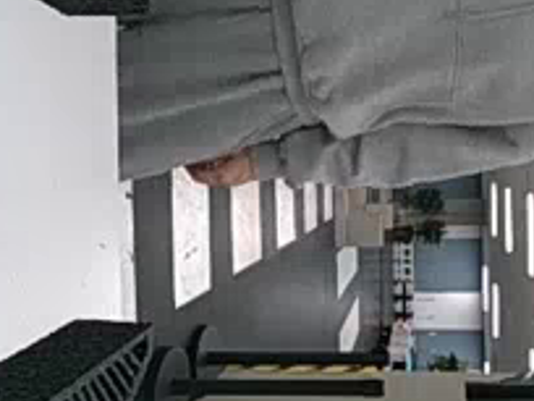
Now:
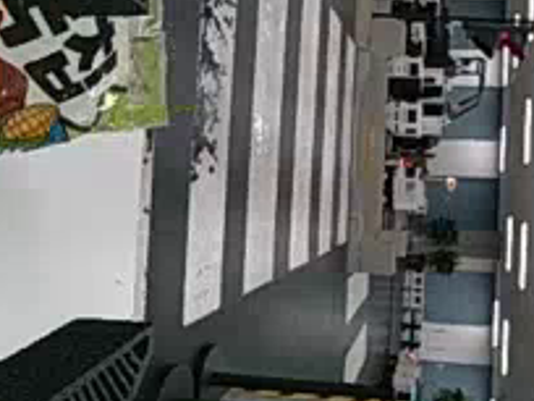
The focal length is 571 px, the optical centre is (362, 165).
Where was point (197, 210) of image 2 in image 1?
[180, 194]
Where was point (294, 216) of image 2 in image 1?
[278, 195]
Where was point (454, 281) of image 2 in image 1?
[442, 250]
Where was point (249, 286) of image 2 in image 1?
[239, 266]
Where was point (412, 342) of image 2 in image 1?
[404, 312]
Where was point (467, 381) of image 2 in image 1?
[460, 346]
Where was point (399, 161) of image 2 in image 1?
hidden
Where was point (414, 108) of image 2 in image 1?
hidden
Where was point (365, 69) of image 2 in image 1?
hidden
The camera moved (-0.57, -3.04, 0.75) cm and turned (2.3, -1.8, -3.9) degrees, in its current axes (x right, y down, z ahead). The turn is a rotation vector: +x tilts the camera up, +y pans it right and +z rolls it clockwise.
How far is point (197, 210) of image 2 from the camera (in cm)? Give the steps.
Match in image 1: (180, 194)
Lens distortion: small
Without the rotation = (180, 194) rotated by (-2.3, 1.8, 3.9) degrees = (197, 205)
Disparity in y = 205 - 210 = -5 px, too small to triangulate
Depth: about 250.6 cm
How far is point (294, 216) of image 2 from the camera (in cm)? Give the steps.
Match in image 1: (278, 195)
Lens distortion: small
Without the rotation = (278, 195) rotated by (-2.3, 1.8, 3.9) degrees = (293, 213)
Disparity in y = 213 - 216 = -3 px, too small to triangulate
Depth: about 414.7 cm
